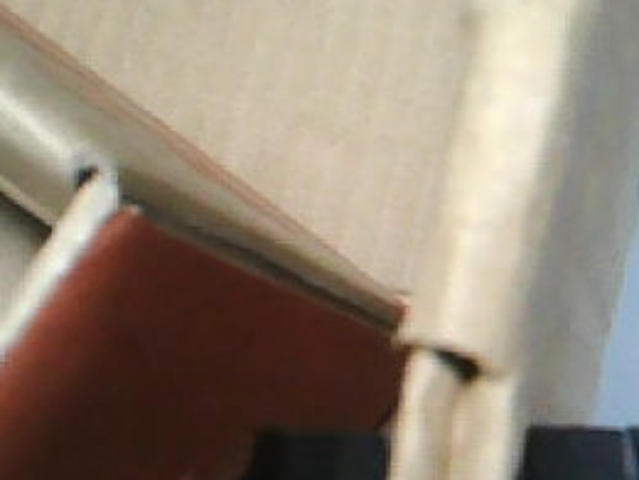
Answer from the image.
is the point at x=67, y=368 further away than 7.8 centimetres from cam yes
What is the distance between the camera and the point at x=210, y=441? Depth: 16.2 centimetres.
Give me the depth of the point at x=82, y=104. Close to 15.5 centimetres.
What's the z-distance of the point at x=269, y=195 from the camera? About 26.4 centimetres.
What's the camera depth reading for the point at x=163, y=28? 28.3 centimetres from the camera.
